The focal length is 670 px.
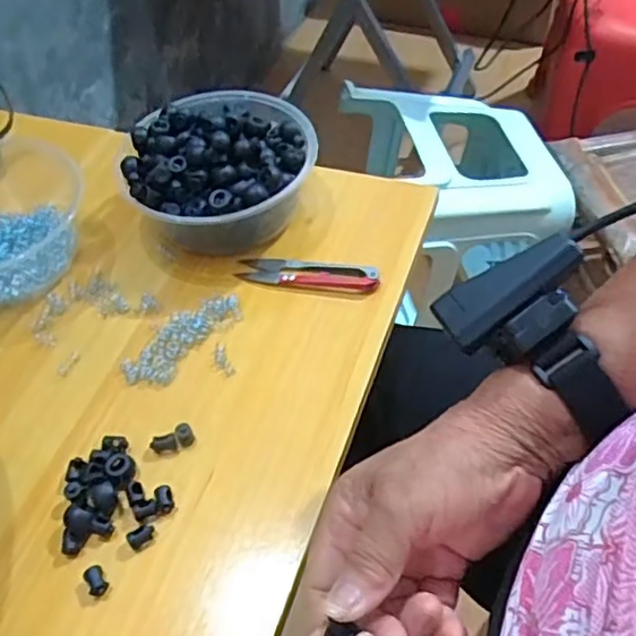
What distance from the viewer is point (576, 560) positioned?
0.789 ft

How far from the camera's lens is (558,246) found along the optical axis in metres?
0.30

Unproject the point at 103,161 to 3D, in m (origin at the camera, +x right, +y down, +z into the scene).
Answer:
(-0.191, -0.140, 0.593)

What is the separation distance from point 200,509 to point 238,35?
1.24m

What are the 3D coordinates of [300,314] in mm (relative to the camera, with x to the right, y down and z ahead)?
(-12, -3, 451)

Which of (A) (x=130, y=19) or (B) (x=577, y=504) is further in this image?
(A) (x=130, y=19)

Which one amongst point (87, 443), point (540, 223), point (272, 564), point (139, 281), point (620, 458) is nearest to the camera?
point (620, 458)

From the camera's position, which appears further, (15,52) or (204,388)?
(15,52)

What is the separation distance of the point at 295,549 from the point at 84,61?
857 mm

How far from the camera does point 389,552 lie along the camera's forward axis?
0.940ft

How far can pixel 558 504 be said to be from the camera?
0.27 meters

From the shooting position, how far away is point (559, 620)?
0.753 feet

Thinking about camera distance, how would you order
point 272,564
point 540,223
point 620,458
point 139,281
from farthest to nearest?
point 540,223 > point 139,281 > point 272,564 > point 620,458

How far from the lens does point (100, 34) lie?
3.259 ft

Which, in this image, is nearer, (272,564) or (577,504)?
(577,504)

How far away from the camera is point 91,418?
414 mm

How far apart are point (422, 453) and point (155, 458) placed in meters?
0.17

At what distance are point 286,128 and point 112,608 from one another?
1.092ft

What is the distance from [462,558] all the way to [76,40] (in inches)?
35.71

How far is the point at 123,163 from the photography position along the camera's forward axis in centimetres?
47.7

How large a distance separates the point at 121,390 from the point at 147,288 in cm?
8.4

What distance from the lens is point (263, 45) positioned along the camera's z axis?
150.8 centimetres

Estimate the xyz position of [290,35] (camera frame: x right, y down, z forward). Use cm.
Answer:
(-6.6, -67.2, 158.4)
